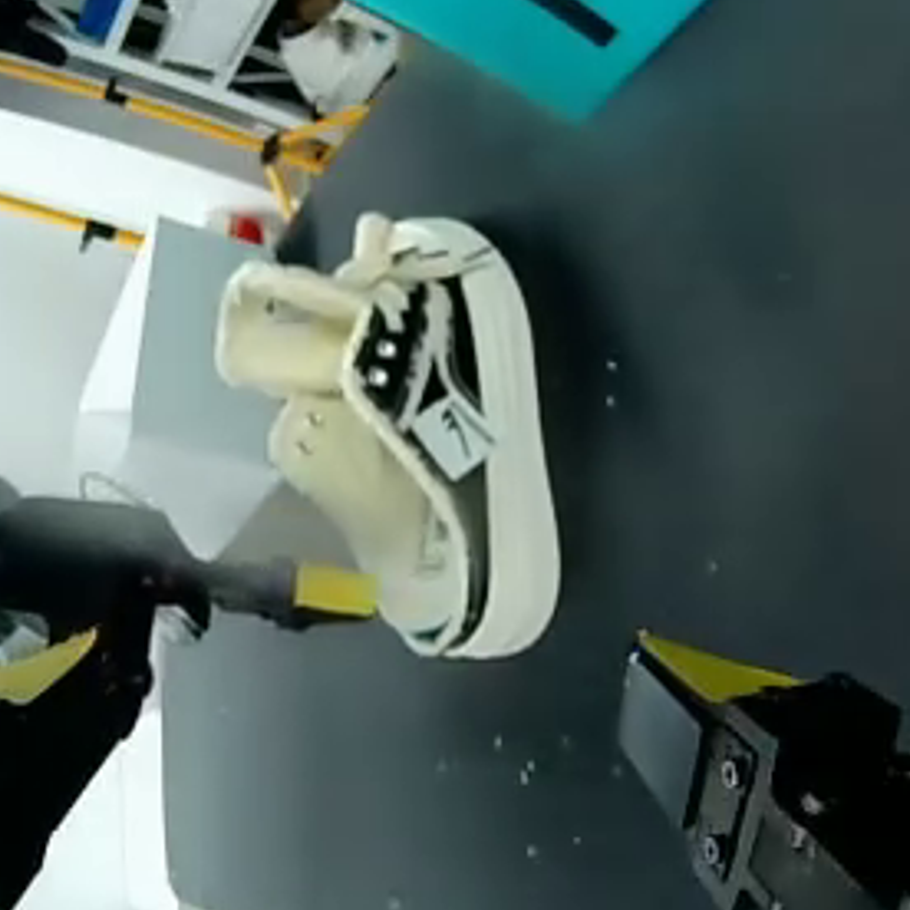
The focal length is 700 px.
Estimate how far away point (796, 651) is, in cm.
19.5
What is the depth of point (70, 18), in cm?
223.6
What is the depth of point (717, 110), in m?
0.27
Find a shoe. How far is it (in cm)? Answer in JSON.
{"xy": [394, 364], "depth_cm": 30.9}
